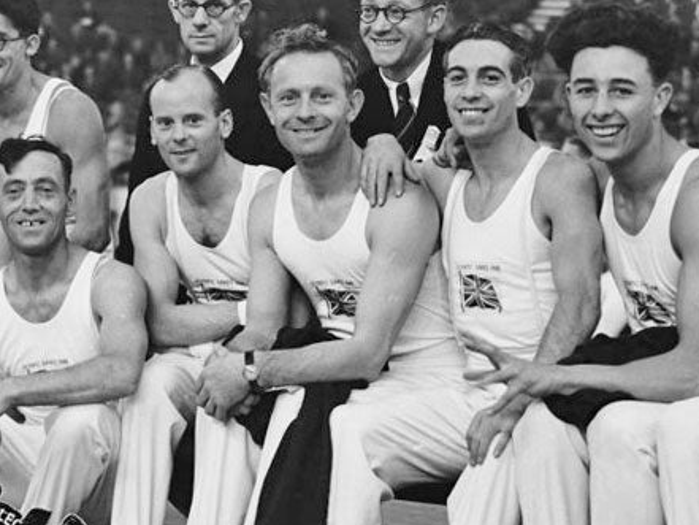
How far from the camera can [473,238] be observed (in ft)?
14.3

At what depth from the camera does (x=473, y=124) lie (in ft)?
14.1

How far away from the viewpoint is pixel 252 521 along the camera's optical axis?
4.35 metres

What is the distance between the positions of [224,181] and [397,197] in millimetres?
631

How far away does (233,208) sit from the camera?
16.0 ft

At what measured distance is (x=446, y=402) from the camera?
14.4 feet

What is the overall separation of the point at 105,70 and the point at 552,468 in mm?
18533

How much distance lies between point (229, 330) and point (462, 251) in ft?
2.54

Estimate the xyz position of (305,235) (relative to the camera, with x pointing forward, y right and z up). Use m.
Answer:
(4.56, -0.11, 0.07)

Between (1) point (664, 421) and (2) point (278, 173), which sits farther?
(2) point (278, 173)

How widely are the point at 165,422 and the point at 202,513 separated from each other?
0.96 feet

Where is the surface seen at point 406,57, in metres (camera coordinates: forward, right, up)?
(5.08, 0.15, 0.55)

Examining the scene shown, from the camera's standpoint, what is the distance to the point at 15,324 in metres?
4.87

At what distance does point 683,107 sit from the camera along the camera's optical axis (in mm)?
19480

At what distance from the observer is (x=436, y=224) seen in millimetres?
4473

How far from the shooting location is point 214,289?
4.91 m

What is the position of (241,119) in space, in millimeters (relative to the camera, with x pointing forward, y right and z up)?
(5327, -307, 406)

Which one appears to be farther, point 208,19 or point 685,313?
point 208,19

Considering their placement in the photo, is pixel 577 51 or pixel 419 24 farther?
pixel 419 24

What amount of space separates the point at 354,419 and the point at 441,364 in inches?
14.5

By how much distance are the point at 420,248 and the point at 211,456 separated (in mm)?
705
